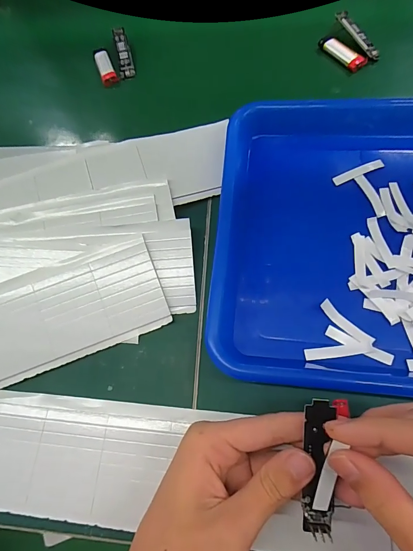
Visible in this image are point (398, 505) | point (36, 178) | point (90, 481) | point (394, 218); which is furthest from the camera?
point (36, 178)

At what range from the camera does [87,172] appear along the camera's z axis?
12.19 inches

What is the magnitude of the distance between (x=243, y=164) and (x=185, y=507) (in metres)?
0.26

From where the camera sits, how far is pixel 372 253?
10.73 inches

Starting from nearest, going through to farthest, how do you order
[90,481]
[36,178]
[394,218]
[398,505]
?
[398,505] → [90,481] → [394,218] → [36,178]

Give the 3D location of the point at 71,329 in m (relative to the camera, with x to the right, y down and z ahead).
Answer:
(-0.109, 0.044, 0.272)

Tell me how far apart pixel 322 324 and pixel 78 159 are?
0.26 m

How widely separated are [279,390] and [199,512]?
0.358ft

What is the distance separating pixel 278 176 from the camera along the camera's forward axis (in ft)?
0.99

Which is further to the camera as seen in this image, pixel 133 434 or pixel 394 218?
pixel 394 218

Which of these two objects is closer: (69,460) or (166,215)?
(69,460)

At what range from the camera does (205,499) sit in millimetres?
182

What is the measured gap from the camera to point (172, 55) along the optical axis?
1.06 meters

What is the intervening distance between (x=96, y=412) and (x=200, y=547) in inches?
4.91

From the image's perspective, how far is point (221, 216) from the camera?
275 millimetres

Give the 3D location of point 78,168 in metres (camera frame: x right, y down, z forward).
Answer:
(-0.118, -0.099, 0.310)

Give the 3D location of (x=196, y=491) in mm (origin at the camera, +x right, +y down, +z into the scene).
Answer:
(-6, 117, 182)

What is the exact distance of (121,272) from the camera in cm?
27.6

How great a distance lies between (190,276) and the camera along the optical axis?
28.1cm

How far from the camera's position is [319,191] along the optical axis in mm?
298

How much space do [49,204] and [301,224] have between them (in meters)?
0.22

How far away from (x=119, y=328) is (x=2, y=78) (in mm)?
995
